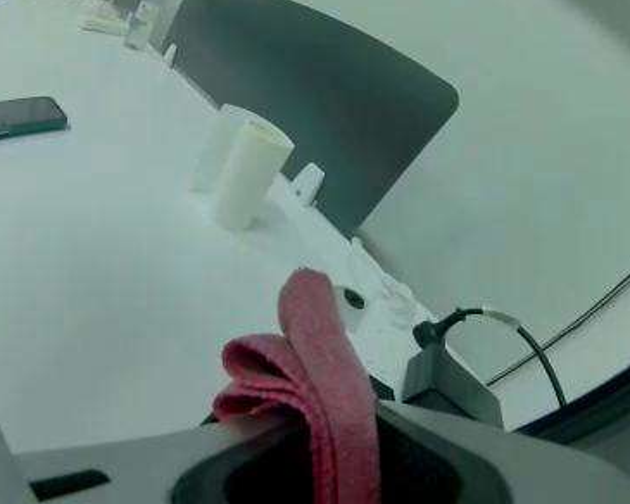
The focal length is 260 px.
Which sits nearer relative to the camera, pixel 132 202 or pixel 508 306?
pixel 132 202

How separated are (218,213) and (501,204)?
520 mm

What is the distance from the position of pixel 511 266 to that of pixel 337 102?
0.461 m

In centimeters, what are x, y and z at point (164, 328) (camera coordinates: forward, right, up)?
(16.8, -10.7, -5.2)

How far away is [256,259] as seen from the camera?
268 mm

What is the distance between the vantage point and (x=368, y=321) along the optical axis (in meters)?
0.297

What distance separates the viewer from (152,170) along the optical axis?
273 millimetres

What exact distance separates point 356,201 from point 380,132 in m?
0.105

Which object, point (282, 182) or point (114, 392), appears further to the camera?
point (282, 182)

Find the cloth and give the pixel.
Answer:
(304, 344)

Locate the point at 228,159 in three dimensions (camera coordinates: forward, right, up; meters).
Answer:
(0.253, -0.086, 0.092)

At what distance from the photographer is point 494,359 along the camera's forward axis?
0.530 m

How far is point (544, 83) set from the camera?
1.231 ft

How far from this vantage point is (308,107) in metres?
0.407

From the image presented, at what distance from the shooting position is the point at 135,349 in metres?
0.147

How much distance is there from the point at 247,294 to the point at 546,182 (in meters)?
0.580

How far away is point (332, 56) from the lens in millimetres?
364

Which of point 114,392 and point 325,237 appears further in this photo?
point 325,237
